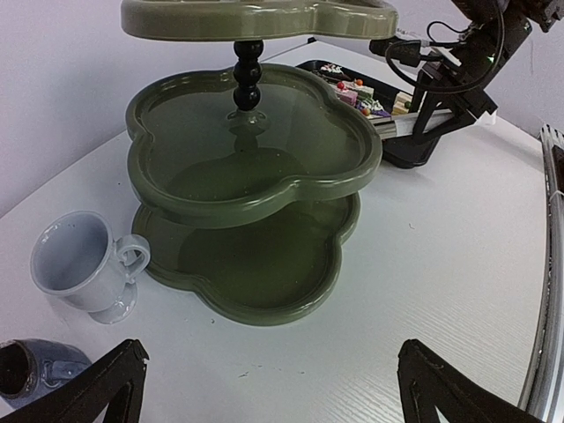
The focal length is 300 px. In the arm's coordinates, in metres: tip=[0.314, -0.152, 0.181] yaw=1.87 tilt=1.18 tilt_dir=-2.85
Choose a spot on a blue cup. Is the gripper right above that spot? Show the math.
Blue cup: at (36, 366)
Spot straight below the gripper: (270, 404)
Gap right in the picture ≈ -0.182 m
Gap up in the picture ≈ -0.008 m (measured in the arm's xy plane; from this camera angle, the point appears above the landing spot)
Picture right, in the arm's axes = (cos(yaw), sin(yaw)) = (cos(1.87), sin(1.87)) = (-0.295, 0.956)
Picture up, in the arm's axes = (-sin(yaw), cos(yaw)) = (-0.956, -0.295)
Move = gap right · picture right + gap up · picture up = -0.182 · (-0.295, 0.956) + (-0.008) · (-0.956, -0.295) = (0.061, -0.172) m
Goal = tip + move = (0.314, -0.152) + (0.061, -0.172) = (0.375, -0.324) m
Distance to move = √(0.061² + (-0.172)²) = 0.182 m
Lined up (within 0.02 m)? 0.182 ≥ 0.02, so no
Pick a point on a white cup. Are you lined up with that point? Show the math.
White cup: at (83, 268)
Spot straight below the gripper: (270, 404)
Gap right in the picture ≈ -0.195 m
Gap up in the picture ≈ 0.107 m
Picture right, in the arm's axes = (cos(yaw), sin(yaw)) = (cos(1.87), sin(1.87)) = (-0.295, 0.956)
Picture up, in the arm's axes = (-sin(yaw), cos(yaw)) = (-0.956, -0.295)
Move = gap right · picture right + gap up · picture up = -0.195 · (-0.295, 0.956) + 0.107 · (-0.956, -0.295) = (-0.045, -0.218) m
Goal = tip + move = (0.314, -0.152) + (-0.045, -0.218) = (0.269, -0.370) m
Distance to move = √((-0.045)² + (-0.218)²) = 0.223 m
Lined up (within 0.02 m)? 0.223 ≥ 0.02, so no
